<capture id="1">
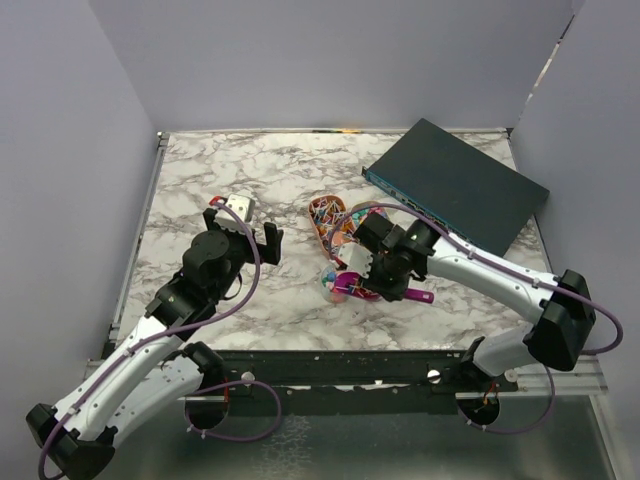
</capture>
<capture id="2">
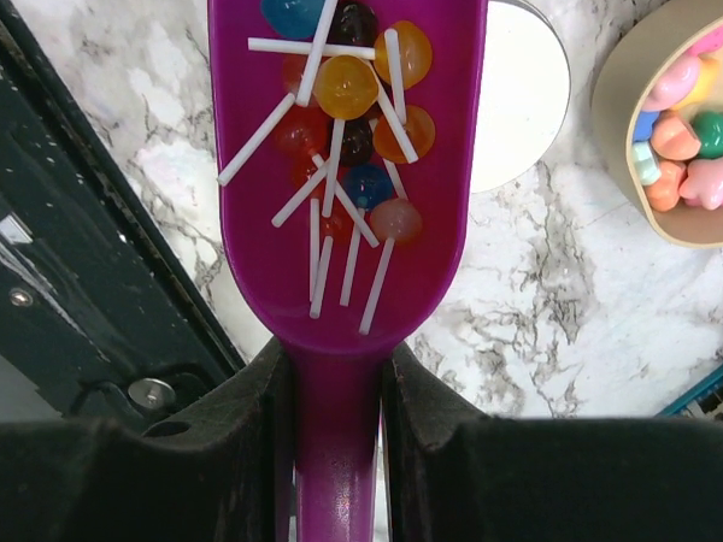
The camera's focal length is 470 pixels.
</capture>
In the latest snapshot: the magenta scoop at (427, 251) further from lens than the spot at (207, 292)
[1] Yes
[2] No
2
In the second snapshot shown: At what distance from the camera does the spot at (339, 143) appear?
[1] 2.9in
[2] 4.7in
2
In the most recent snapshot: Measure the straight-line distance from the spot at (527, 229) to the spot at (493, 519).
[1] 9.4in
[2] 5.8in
1
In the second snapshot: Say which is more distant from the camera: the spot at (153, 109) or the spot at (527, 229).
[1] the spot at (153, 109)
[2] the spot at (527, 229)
2
